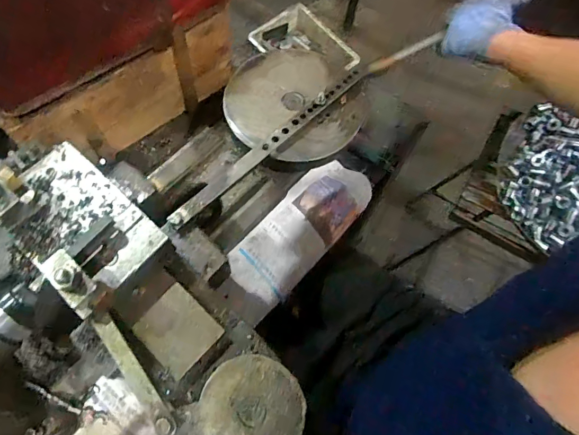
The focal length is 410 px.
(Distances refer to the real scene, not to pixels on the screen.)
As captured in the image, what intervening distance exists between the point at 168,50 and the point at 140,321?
0.388 metres

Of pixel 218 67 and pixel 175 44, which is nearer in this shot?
pixel 175 44

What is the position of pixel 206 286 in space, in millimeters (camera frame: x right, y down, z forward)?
(-94, 78, 449)

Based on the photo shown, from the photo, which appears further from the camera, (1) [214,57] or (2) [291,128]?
(1) [214,57]

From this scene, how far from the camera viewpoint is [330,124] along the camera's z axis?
55.2cm

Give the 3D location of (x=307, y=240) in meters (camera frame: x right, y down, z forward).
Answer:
(0.025, 0.035, 0.617)

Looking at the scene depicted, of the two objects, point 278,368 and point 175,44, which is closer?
point 278,368

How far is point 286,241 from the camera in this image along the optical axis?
60.2 centimetres

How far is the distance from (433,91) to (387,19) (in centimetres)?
56.5

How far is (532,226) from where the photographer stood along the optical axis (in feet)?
2.327

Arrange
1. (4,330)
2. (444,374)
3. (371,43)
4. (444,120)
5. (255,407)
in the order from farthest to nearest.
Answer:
1. (371,43)
2. (444,120)
3. (444,374)
4. (255,407)
5. (4,330)

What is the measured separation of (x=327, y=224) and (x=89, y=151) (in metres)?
0.389

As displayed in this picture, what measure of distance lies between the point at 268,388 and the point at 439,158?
1389 millimetres

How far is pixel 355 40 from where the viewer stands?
1.710 meters

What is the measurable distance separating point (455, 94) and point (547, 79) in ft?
3.711

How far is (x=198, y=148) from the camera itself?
0.552 metres

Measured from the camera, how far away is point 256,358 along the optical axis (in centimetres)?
40.1

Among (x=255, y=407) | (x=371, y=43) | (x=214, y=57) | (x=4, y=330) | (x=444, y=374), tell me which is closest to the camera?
(x=4, y=330)

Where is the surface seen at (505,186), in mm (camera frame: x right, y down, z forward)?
(366, -52, 731)

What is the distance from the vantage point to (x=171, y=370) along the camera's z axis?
40.0cm

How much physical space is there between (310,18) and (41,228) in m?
0.600

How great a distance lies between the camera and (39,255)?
39.6cm

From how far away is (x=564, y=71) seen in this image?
0.488 metres
